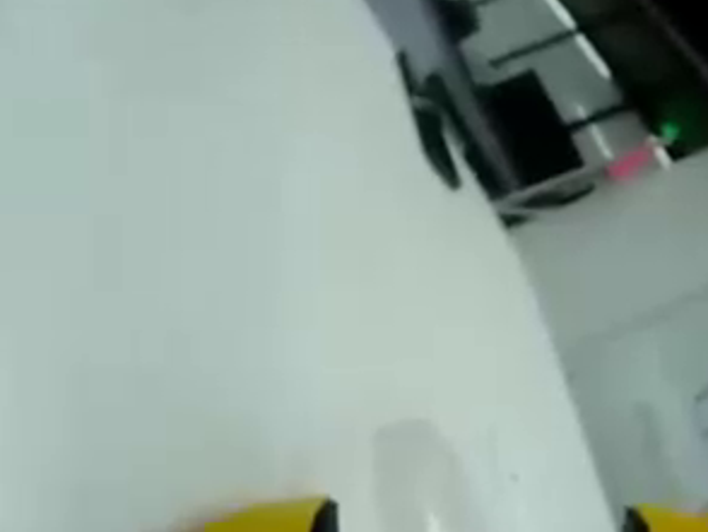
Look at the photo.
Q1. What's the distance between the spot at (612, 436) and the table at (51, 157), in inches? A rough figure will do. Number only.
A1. 101

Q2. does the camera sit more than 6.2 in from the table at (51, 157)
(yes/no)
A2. no

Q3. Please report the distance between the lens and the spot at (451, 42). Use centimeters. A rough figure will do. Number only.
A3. 220

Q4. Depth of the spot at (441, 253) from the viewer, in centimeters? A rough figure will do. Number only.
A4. 39

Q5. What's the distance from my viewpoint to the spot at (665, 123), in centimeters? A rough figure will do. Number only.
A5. 295

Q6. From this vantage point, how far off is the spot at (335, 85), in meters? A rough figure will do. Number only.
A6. 0.31

